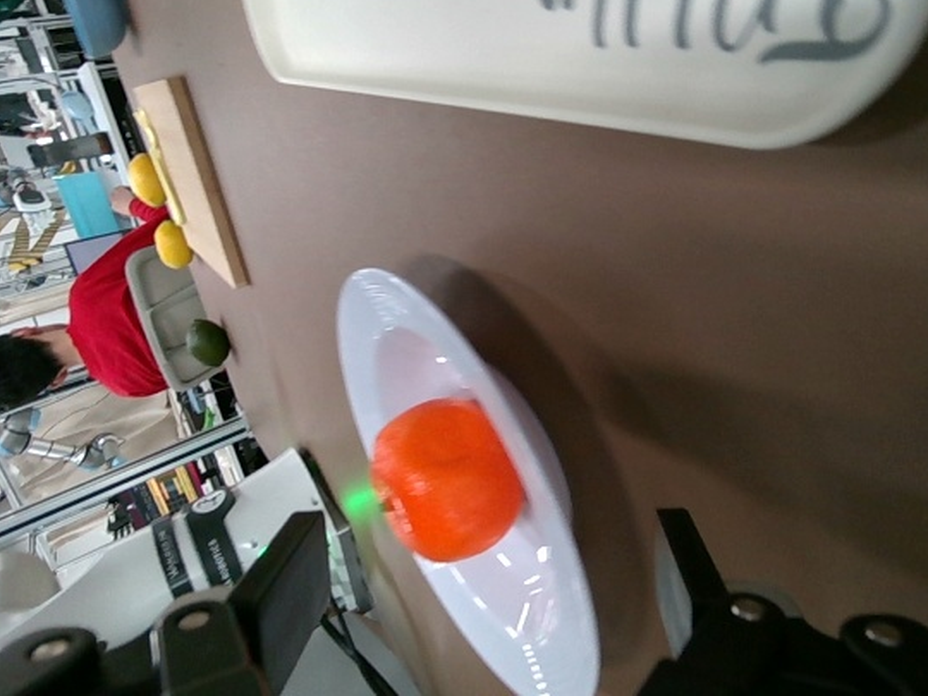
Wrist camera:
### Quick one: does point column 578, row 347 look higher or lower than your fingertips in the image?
higher

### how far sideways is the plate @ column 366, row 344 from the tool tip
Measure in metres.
left: 0.076 m

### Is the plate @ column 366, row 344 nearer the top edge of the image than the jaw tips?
yes

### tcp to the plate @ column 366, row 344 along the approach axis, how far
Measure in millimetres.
189 mm

